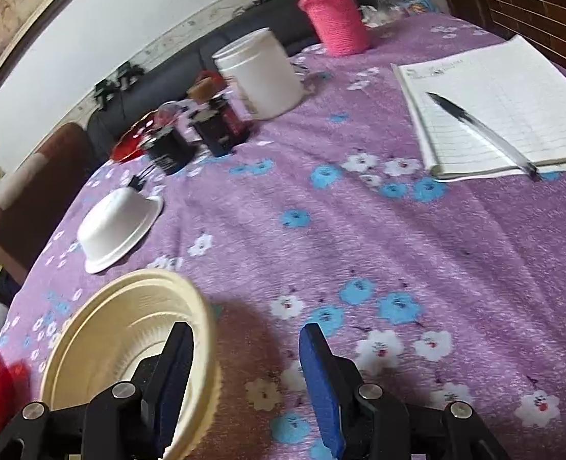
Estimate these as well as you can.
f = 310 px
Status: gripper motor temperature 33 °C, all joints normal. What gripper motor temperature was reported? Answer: 33 °C
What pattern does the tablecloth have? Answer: It has white and blue flowers scattered over a purple background.
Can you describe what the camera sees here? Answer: A gripper with two dark fingers is over a table covered with a purple floral cloth. A cream-coloured bowl lies tipped toward the camera at the lower left, with a small white bowl or cup upside down behind it. Further back are small dark jars, a white container and a pink container, and an open notepad with something on top is at the upper right.
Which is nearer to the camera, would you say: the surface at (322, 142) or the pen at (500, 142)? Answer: the pen at (500, 142)
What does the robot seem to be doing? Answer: Possibly picking up or placing a bowl
